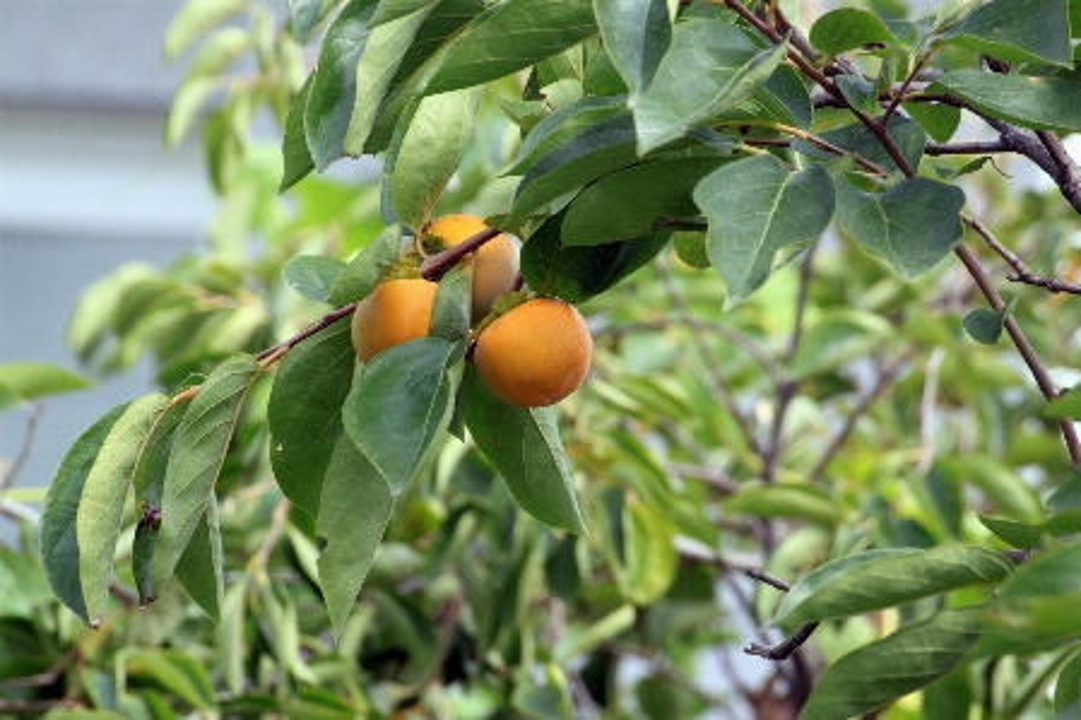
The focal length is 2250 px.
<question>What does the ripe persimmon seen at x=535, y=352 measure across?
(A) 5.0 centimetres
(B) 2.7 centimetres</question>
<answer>A</answer>
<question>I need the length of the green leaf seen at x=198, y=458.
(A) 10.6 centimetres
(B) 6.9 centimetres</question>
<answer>A</answer>
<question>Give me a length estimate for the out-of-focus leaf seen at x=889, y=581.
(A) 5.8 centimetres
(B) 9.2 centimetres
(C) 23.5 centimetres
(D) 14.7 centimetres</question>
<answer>B</answer>
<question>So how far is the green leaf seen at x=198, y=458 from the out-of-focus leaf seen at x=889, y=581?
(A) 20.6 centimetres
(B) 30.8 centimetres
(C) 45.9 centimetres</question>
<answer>B</answer>
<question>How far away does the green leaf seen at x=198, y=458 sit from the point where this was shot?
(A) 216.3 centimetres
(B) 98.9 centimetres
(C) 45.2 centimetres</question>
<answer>B</answer>
